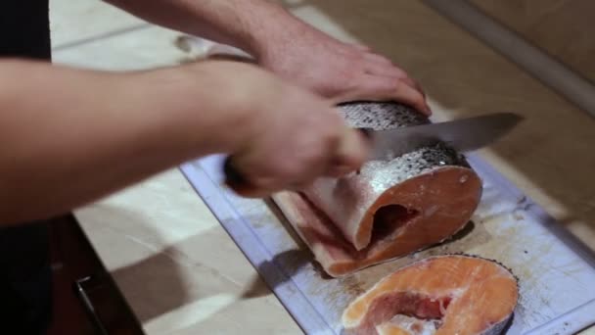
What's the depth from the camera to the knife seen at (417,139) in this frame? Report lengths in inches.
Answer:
49.0
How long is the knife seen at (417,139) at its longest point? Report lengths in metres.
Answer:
0.324
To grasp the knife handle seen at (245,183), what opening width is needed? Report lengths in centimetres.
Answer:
3.3
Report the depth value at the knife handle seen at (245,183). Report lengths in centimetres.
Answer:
99.8
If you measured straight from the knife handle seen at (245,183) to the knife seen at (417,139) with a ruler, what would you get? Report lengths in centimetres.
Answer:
30.5
